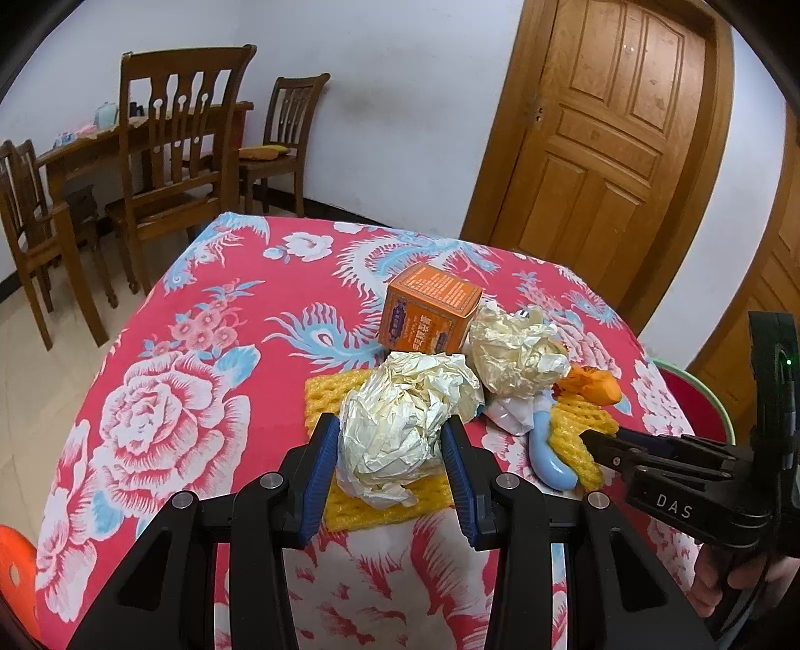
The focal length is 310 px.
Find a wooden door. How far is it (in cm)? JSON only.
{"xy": [609, 125], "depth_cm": 88.4}
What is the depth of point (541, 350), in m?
0.148
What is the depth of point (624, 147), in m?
0.899
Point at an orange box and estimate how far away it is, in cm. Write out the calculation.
Position in the image: (429, 314)
Edges: (385, 299), (469, 327)
Span in the image = √((469 − 385)² + (327 − 299)²) = 89 px
Actual span ≈ 5.0 cm
Depth = focal length × actual span / span in the image = 310 × 5.0 / 89 = 17.4 cm
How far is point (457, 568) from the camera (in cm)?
12.0
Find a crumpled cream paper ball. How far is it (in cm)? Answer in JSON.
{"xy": [405, 425], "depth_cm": 10.3}
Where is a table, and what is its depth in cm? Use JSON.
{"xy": [165, 379], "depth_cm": 16.3}
